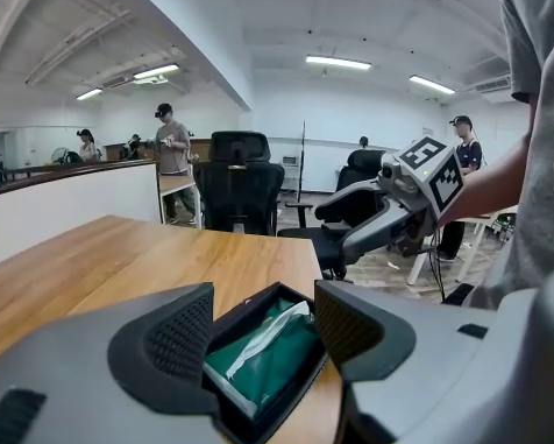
range to point (204, 104) (feet): 12.4
d(point (165, 157), point (154, 106)) (feet): 11.9
white tissue position in the image: (270, 333)
